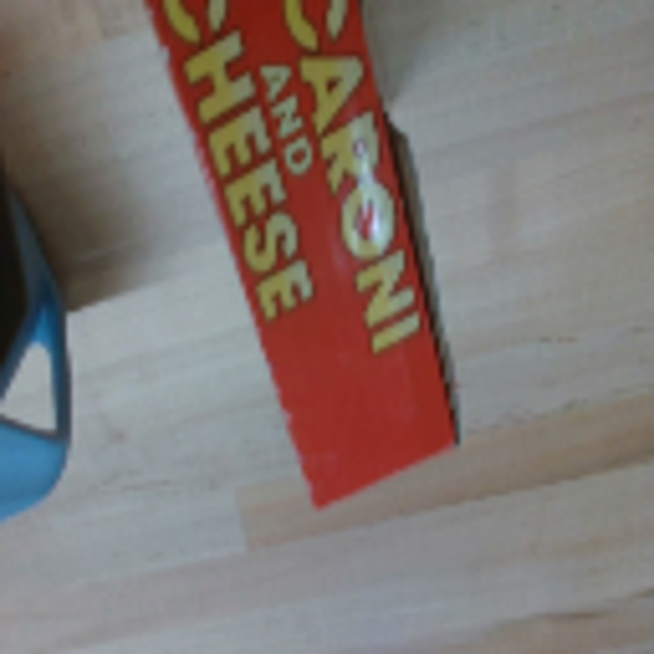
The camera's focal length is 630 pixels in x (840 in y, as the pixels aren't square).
Which lies at a shorter distance from the camera: the spot at pixel (288,508) or the spot at pixel (452,28)? spot at pixel (452,28)
Who is nearer to the camera, the spot at pixel (585,518) or the spot at pixel (114,160)? spot at pixel (114,160)
depth of the spot at pixel (196,533)
Measure in centimetres. Number only. 36.6
Determine whether the spot at pixel (135,431) is located at a distance greater than 64 cm from the camera. Answer yes or no. no
For this image, determine the depth of the spot at pixel (7,544). Measure in centimetres. Number only. 36.9
Calculate the distance from the spot at pixel (135,431) to the spot at pixel (452,28). Measure in centimetres. Number only. 21.9
